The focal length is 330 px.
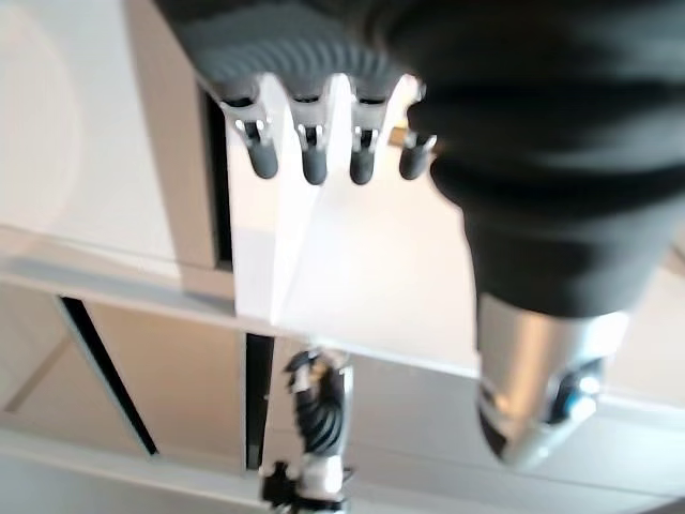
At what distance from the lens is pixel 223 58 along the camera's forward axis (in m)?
0.080

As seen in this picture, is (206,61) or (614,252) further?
(206,61)

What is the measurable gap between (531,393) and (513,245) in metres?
0.038

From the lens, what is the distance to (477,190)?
0.060 metres

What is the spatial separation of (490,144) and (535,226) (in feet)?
0.050

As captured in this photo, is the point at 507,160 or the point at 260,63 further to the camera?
the point at 260,63

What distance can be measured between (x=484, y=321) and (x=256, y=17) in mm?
80

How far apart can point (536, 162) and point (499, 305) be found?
0.102 ft

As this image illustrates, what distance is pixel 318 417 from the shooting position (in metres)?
0.389

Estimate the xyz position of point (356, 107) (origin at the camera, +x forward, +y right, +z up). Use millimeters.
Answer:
(137, 3, 68)

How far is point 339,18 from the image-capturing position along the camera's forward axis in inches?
2.50

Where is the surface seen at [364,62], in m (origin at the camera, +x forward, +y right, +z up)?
(0.078, 0.003, 0.049)

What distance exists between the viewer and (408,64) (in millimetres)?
61

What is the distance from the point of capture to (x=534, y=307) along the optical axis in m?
0.066

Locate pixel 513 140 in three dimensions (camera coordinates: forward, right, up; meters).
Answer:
(0.051, 0.025, 0.021)

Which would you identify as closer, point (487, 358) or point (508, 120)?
point (508, 120)

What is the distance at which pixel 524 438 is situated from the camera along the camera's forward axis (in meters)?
0.085

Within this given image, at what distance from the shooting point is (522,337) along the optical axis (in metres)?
0.071

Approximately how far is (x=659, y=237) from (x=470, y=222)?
0.029 meters

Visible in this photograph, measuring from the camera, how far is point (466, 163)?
2.39 inches

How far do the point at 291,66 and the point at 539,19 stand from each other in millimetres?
57
